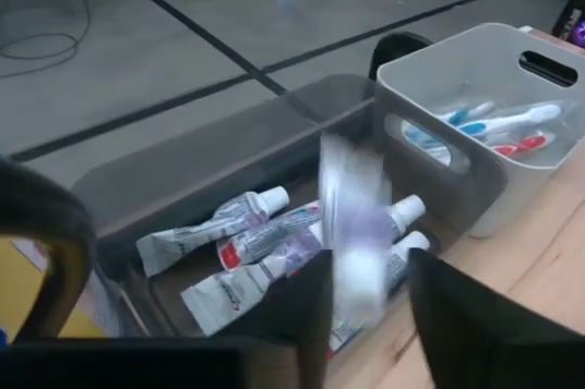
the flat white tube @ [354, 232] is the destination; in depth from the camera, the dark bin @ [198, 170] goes closer
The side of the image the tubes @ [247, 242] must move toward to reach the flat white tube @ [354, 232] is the right.
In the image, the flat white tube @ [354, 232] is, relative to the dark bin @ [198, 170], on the right.
